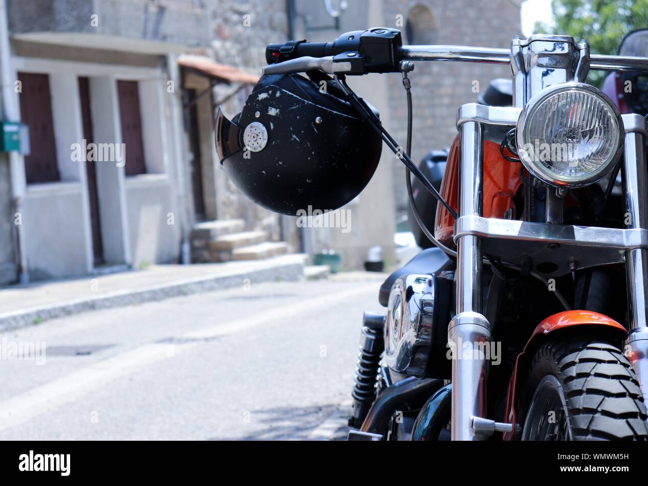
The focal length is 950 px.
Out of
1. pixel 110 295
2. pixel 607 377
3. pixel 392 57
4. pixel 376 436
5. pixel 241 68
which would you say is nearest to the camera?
pixel 607 377

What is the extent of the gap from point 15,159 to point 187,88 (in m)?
5.39

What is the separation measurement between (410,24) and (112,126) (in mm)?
17593

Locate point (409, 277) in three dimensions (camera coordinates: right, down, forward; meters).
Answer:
(0.22, 0.09, 2.47)

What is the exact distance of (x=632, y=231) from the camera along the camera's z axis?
199cm

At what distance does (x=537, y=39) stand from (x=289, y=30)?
18.1 meters

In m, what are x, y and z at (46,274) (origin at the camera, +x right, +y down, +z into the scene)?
(-3.83, 0.43, 13.04)

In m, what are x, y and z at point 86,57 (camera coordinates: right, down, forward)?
(-3.55, -2.78, 14.15)

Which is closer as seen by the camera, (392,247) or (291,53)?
(291,53)

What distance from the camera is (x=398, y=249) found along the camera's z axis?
21438 millimetres

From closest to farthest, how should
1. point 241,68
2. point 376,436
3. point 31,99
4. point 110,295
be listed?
1. point 376,436
2. point 110,295
3. point 31,99
4. point 241,68

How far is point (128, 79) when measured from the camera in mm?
15694

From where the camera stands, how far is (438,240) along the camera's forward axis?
2518 millimetres

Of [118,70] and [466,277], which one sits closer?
[466,277]

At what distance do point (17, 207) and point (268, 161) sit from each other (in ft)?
35.3

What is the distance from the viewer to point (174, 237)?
16.2m

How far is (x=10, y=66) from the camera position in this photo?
41.0 feet

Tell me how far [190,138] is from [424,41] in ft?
47.5

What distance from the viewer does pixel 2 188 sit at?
12335mm

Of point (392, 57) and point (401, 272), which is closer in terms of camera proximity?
point (392, 57)

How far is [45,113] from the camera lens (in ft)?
44.5

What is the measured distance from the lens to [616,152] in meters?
1.98

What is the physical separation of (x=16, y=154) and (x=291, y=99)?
35.3ft
